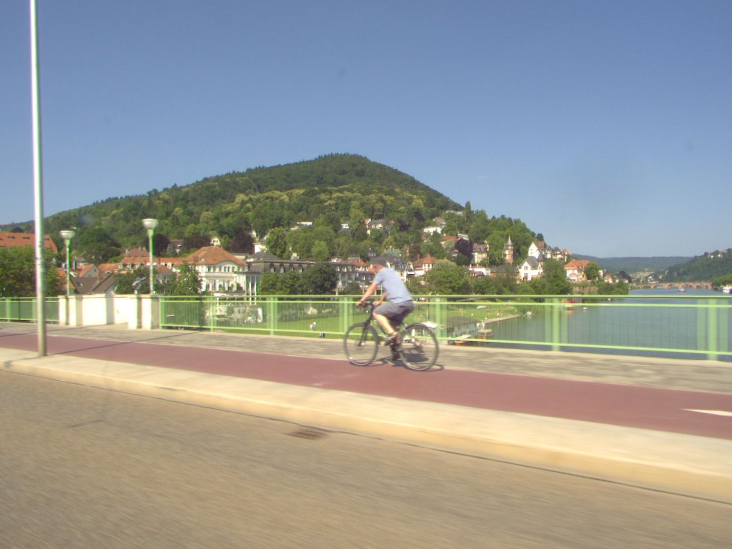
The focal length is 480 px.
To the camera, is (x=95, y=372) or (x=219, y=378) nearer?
(x=219, y=378)

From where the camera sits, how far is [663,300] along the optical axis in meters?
7.96

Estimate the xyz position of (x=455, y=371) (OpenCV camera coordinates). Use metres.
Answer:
(1.40, 1.45, 7.38)

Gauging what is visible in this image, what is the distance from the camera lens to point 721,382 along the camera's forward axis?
6292 mm

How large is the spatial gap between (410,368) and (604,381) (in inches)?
112

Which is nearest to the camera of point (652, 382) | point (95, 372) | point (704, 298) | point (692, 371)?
point (652, 382)

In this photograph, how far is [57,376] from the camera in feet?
28.6

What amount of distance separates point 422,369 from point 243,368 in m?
3.11

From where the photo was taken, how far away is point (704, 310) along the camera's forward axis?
7666mm

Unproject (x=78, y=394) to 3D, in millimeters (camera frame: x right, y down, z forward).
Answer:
(-4345, 1754, 7398)

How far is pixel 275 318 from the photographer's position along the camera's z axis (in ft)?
43.2

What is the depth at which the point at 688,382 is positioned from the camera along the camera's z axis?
635cm

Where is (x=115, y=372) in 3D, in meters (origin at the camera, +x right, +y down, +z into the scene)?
(-4.21, 1.58, 8.19)

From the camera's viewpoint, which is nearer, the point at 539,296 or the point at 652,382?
the point at 652,382

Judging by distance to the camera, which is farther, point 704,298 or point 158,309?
point 158,309

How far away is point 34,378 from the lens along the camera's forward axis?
8781 millimetres

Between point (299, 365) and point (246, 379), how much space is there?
124 cm

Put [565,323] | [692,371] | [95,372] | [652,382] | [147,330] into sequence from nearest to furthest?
[652,382] < [692,371] < [95,372] < [565,323] < [147,330]

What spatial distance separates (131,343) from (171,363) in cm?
394

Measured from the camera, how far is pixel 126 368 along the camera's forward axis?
847 centimetres

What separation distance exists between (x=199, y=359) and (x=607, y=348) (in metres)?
7.59

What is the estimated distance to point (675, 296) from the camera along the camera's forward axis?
7.88 metres

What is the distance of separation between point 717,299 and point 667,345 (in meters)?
1.05
